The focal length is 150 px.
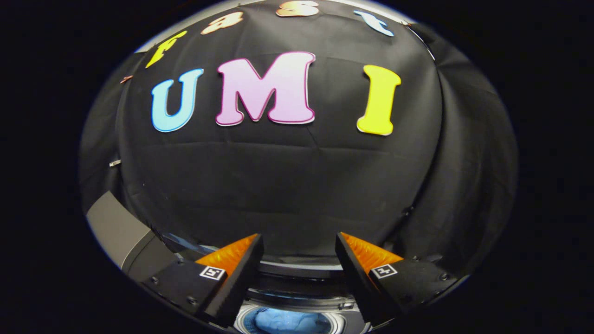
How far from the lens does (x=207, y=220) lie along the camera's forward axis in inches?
26.83

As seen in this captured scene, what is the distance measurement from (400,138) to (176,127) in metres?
0.963

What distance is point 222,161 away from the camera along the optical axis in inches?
21.73

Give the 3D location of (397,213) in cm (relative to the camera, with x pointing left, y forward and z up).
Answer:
(-53.4, 69.0, -25.1)

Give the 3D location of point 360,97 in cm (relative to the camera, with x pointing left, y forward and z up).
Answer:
(-21.4, 44.7, 30.9)

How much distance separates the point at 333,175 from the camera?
0.584 m

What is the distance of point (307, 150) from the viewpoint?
0.539 metres

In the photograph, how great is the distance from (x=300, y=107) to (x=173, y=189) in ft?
2.538

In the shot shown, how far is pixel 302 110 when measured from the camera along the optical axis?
18.64 inches

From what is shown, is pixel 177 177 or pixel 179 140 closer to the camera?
pixel 179 140

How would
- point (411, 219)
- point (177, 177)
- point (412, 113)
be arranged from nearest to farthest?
point (412, 113) → point (177, 177) → point (411, 219)

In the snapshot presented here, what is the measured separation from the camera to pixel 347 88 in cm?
43.4

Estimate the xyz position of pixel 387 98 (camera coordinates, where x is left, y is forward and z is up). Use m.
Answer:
(-0.332, 0.441, 0.330)

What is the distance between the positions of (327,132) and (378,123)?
208 mm

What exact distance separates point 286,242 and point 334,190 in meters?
0.429

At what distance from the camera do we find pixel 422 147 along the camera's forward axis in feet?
1.740

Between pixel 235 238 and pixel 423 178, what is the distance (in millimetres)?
1106

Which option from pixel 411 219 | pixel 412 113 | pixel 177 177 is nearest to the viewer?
pixel 412 113

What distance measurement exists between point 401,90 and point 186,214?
4.205 ft

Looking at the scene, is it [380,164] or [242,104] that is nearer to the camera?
[242,104]

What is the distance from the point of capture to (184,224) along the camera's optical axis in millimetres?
708

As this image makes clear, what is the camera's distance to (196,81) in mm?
390

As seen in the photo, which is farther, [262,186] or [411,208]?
[411,208]
